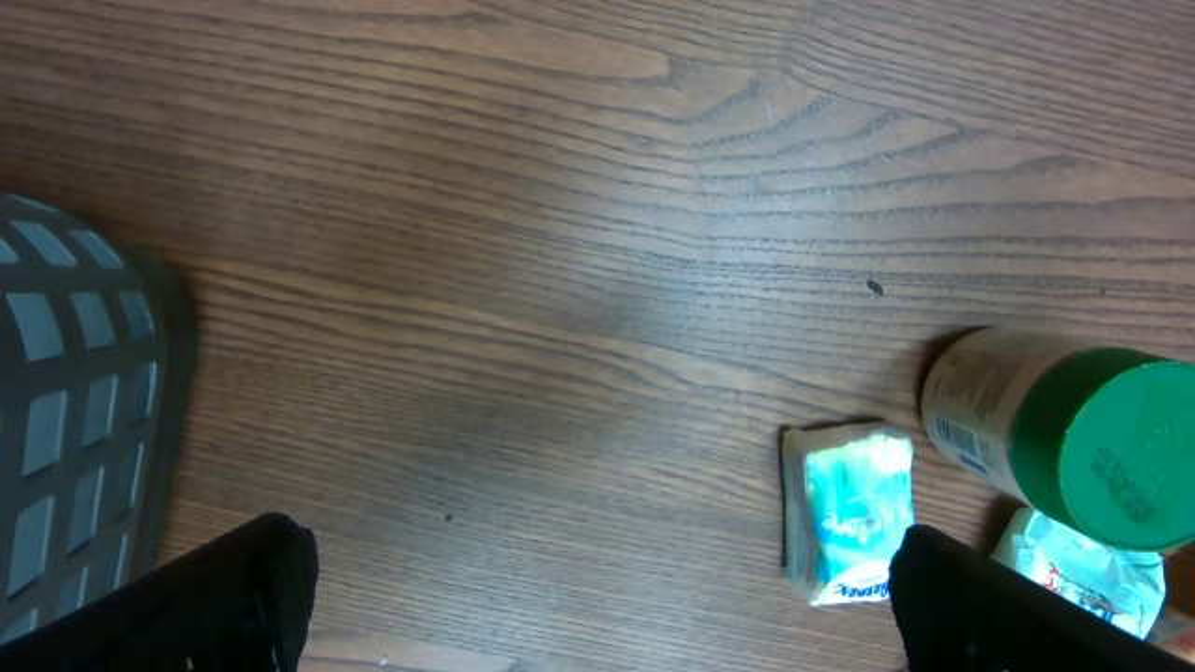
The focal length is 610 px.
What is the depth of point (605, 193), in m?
0.26
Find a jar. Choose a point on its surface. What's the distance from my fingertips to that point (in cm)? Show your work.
Where the fingertips would meet: pixel (593, 552), depth ≈ 9.5 cm
Jar: pixel (1059, 413), depth ≈ 19.9 cm
Forward = object depth - fingertip depth = 19.9 - 9.5 = 10.4 cm
Right of the fingertips ≈ 15.3 cm
Down from the fingertips ≈ -0.9 cm
Straight-line distance = √(forward² + right² + down²) = √(10.4² + 15.3² + (-0.9)²) = 18.5 cm
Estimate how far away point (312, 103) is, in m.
0.25
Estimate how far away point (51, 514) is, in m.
0.18
